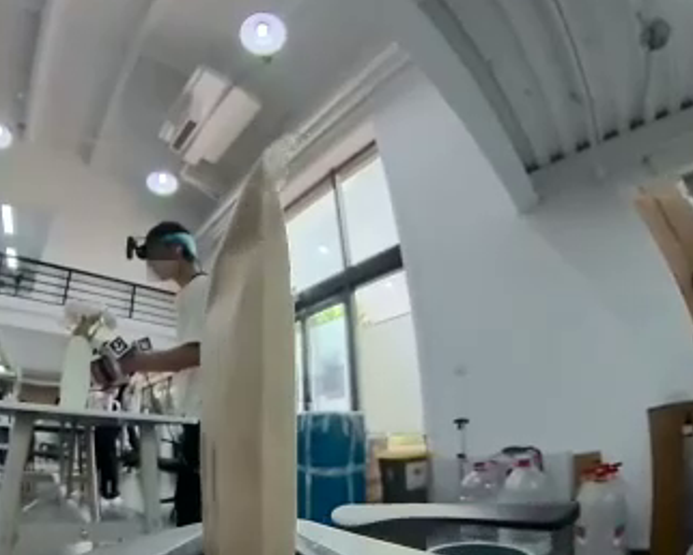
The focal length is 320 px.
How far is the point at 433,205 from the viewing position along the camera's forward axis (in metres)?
3.303

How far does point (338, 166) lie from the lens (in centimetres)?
472.6

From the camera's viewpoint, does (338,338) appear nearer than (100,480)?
No

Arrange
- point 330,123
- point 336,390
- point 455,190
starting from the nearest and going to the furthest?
point 455,190, point 336,390, point 330,123

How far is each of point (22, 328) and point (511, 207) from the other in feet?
20.868

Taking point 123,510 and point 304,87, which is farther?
point 304,87

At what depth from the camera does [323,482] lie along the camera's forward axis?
2.015 meters

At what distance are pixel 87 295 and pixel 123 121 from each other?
3.080 m

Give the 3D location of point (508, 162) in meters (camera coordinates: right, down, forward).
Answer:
(1.098, -0.787, 2.249)

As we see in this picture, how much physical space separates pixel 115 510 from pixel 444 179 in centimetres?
418.1

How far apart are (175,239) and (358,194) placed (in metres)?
3.504

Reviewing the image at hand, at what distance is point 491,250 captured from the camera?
111.23 inches

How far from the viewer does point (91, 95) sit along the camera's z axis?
160.96 inches

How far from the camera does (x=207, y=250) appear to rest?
597.8cm

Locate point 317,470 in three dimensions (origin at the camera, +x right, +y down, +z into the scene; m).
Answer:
(-0.145, 1.355, 2.062)

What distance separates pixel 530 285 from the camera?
2.546 metres

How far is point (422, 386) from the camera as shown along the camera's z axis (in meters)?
2.821

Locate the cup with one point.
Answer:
(487, 553)
